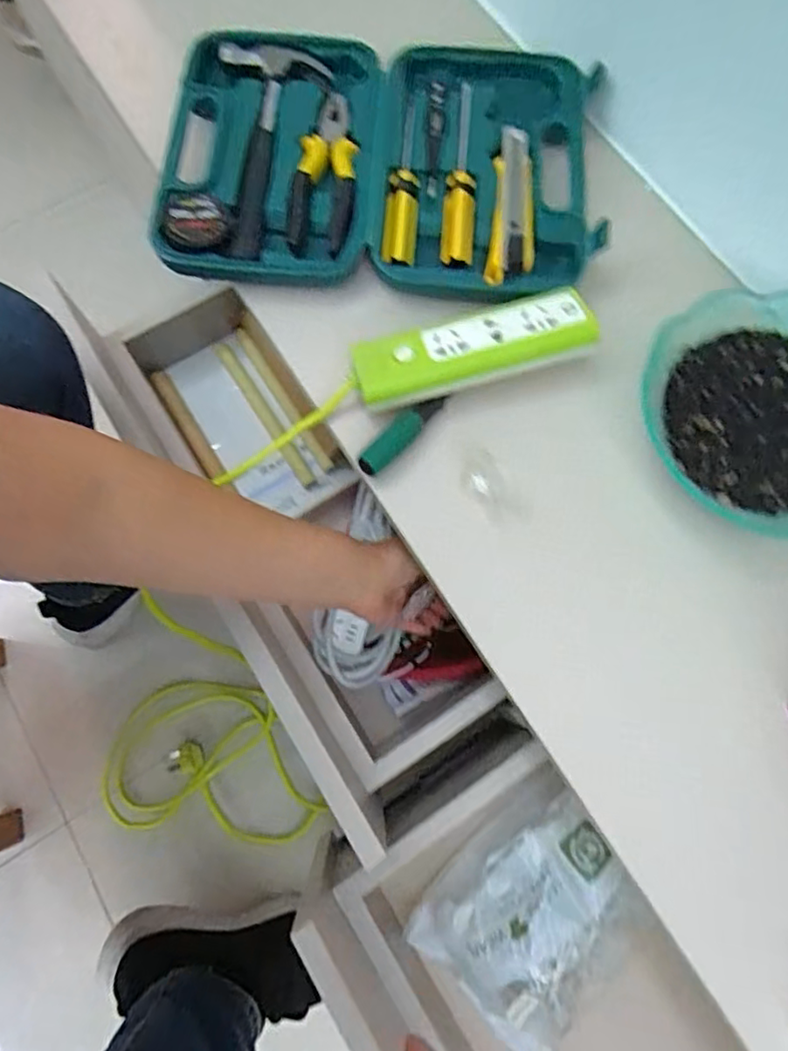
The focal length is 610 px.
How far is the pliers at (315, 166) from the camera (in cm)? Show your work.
Edge pixels: (325, 94), (306, 253)
Actual size across the line of sight ≈ 13.4 cm
Size in pixels = √((325 - 306)² + (253 - 94)²) = 160 px
Distance from the camera = focal length · actual size / size in pixels = 610 · 13.4 / 160 = 51.1 cm
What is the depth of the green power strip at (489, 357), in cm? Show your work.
Edge pixels: (351, 382), (595, 318)
Actual size across the line of sight ≈ 18.5 cm
Size in pixels = √((595 - 351)² + (382 - 318)²) = 252 px
Distance from the camera = focal length · actual size / size in pixels = 610 · 18.5 / 252 = 44.8 cm
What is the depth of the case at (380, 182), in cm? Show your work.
Edge pixels: (156, 190), (609, 225)
Actual size across the line of sight ≈ 39.2 cm
Size in pixels = √((609 - 156)² + (225 - 190)²) = 454 px
Distance from the camera = focal length · actual size / size in pixels = 610 · 39.2 / 454 = 52.7 cm
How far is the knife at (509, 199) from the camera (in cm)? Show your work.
Edge pixels: (514, 126), (502, 284)
Actual size across the line of sight ≈ 13.0 cm
Size in pixels = √((514 - 502)² + (284 - 126)²) = 158 px
Distance from the camera = focal length · actual size / size in pixels = 610 · 13.0 / 158 = 50.2 cm
